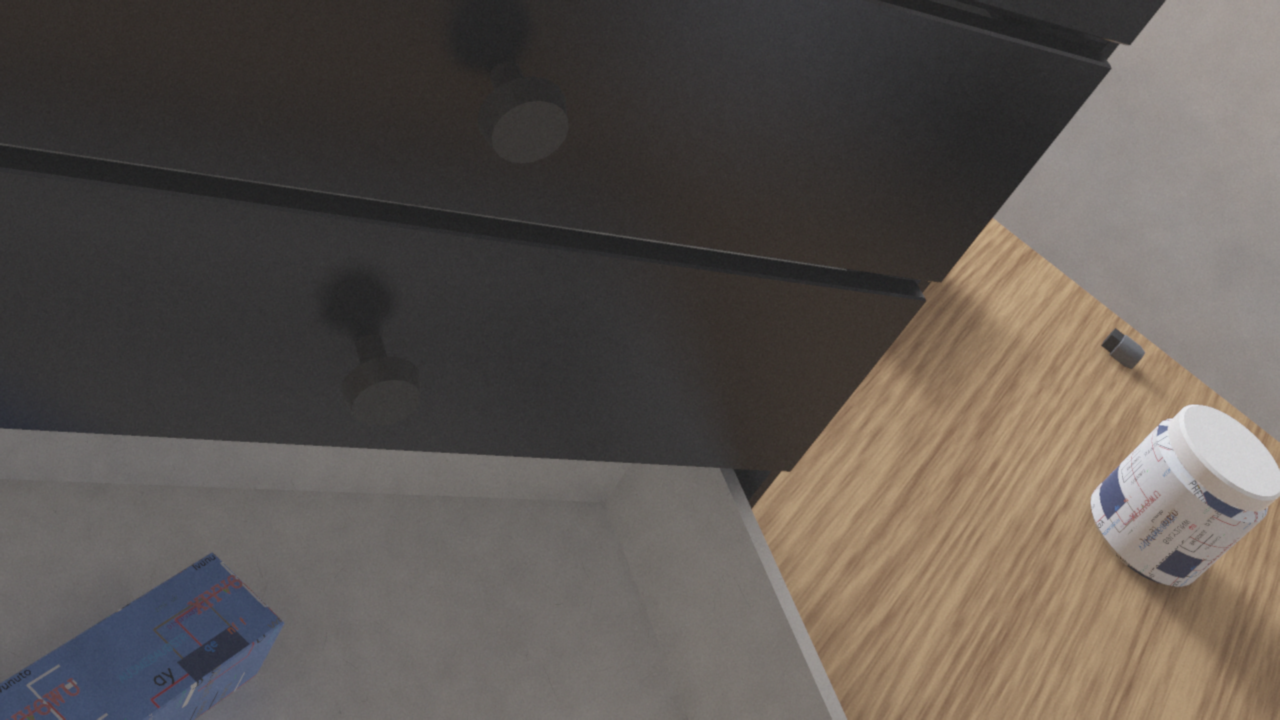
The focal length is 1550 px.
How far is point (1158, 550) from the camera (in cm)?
100.4
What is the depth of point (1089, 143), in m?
1.485
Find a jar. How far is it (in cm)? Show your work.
Position in the image: (1185, 495)
Opposite edges: (1122, 561), (1250, 432)
Span in pixels = sqrt((1250 - 1122)**2 + (561 - 432)**2) = 182 px
Actual span ~ 12.0 cm
Depth = focal length * actual span / span in pixels = 1550 * 12.0 / 182 = 102.2 cm
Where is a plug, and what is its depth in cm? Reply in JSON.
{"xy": [1123, 349], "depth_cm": 121.1}
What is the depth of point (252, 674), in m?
0.642
